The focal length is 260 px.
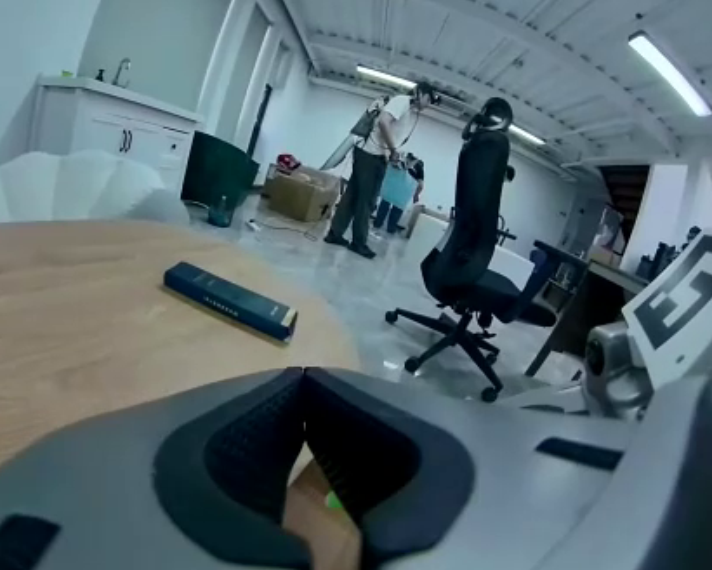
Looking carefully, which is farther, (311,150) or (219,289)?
(311,150)

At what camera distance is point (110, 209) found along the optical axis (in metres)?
0.642

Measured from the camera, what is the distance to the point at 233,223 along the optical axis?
1979 millimetres

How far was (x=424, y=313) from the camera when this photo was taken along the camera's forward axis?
6.052 feet

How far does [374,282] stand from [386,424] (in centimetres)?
195.3

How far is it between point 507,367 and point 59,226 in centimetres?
201.8

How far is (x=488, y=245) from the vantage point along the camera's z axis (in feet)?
3.302

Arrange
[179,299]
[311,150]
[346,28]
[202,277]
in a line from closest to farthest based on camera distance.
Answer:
[179,299], [202,277], [346,28], [311,150]

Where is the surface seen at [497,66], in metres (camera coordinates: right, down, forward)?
(2.083, -2.798, 2.745)

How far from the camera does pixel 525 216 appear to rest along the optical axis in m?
4.606

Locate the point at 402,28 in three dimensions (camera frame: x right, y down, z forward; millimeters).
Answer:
(782, -3227, 2501)

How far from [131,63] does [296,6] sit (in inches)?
101.34

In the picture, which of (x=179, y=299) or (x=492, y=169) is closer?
(x=179, y=299)

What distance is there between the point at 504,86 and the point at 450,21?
1537 mm

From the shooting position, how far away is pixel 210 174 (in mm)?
1824

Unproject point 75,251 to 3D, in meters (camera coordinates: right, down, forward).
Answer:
(-0.357, -0.030, 0.219)

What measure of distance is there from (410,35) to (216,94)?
2687 millimetres

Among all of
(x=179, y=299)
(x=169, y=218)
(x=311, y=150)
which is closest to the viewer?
(x=179, y=299)

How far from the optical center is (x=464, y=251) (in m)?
1.089

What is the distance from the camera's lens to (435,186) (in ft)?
15.021

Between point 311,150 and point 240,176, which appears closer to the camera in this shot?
point 240,176

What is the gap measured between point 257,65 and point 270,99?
0.643 metres

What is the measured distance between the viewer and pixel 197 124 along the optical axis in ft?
4.607
